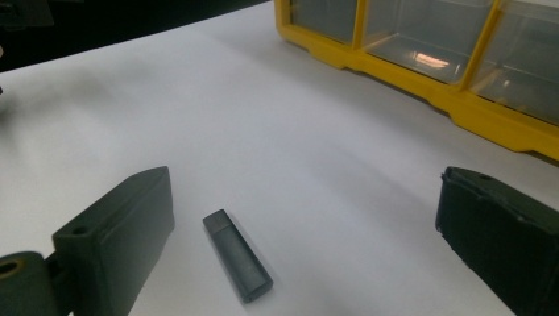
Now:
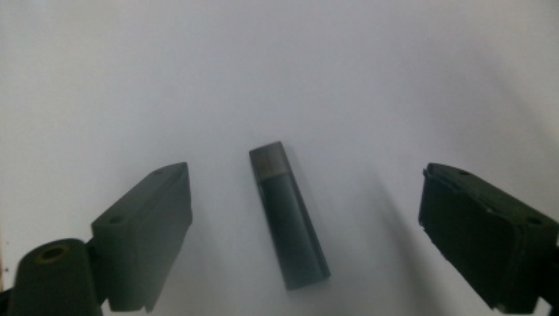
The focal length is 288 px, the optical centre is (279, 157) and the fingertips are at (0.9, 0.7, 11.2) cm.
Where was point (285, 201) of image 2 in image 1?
[232, 242]
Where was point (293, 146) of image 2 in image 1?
[234, 214]
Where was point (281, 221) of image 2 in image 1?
[231, 257]
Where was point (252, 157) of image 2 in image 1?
[205, 222]
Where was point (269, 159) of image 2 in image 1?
[217, 220]
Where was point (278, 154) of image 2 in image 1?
[223, 216]
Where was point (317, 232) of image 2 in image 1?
[260, 260]
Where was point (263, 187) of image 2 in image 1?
[215, 238]
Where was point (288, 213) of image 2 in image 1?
[235, 250]
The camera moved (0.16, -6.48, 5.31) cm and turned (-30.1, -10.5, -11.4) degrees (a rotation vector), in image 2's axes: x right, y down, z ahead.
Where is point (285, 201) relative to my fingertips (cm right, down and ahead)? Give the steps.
In image 1: (232, 242)
Lens distortion: small
Corrected for the turn = (232, 242) rotated by (30.1, 10.5, 11.4) degrees = (286, 82)
Disparity in y = 82 - 201 = -119 px
Pixels from centre = 82 - 157 = -75 px
Depth = (focal length * move down - pixels from centre * move ahead) / disparity = (288 * (-6.48) - (-75) * 5.31) / (-119) = (-1866.24 - (-398.25)) / (-119) = -1467.99 / (-119) = 12.3 cm
Right of the camera = (x - centre x) * depth / focal length = (285 - 279) * 12.3 / 288 = 0.3 cm
Down from the camera = (y - centre y) * depth / focal length = (201 - 157) * 12.3 / 288 = 1.9 cm
From the fingertips = (right, down, depth) - fingertips = (0.3, 1.9, 12.3) - (0.9, 0.7, 11.2) = (-0.6, 1.2, 1.1) cm
Between the fingers? maybe
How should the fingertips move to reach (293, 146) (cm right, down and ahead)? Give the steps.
In image 1: (234, 214)
Lens distortion: small
Corrected for the turn = (234, 214) rotated by (30.1, 10.5, 11.4) degrees = (292, 54)
Disparity in y = 54 - 146 = -92 px
Pixels from centre = 54 - 157 = -103 px
Depth = (focal length * move down - pixels from centre * move ahead) / disparity = (288 * (-6.48) - (-103) * 5.31) / (-92) = (-1866.24 - (-546.93)) / (-92) = -1319.31 / (-92) = 14.3 cm
Right of the camera = (x - centre x) * depth / focal length = (293 - 279) * 14.3 / 288 = 0.7 cm
Down from the camera = (y - centre y) * depth / focal length = (146 - 157) * 14.3 / 288 = -0.5 cm
From the fingertips = (right, down, depth) - fingertips = (0.7, -0.5, 14.3) - (0.9, 0.7, 11.2) = (-0.2, -1.2, 3.1) cm
Between the fingers? no
